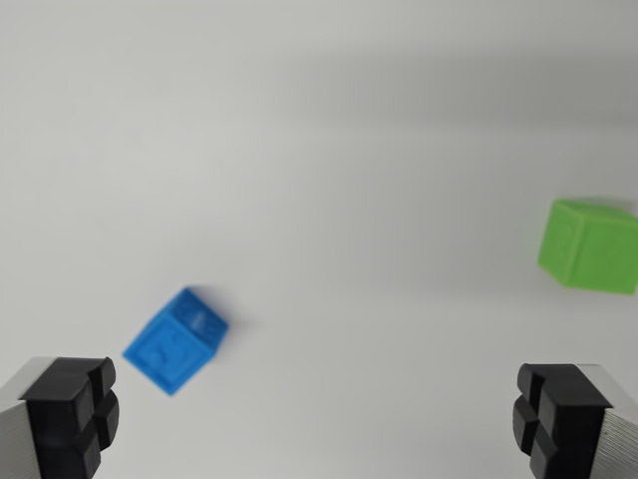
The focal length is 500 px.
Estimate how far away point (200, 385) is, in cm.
47.1
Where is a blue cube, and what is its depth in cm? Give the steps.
Location: (175, 340)
Opposite edges: (147, 376), (210, 307)
Span in pixels = √((210 - 147)² + (376 - 307)²) = 93 px
Physical span ≈ 7.5 cm
Depth = focal length × physical span / span in pixels = 500 × 7.5 / 93 = 40.3 cm
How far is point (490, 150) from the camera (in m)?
0.404
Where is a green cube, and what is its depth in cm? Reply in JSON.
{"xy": [590, 245], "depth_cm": 37.0}
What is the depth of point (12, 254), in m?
0.441
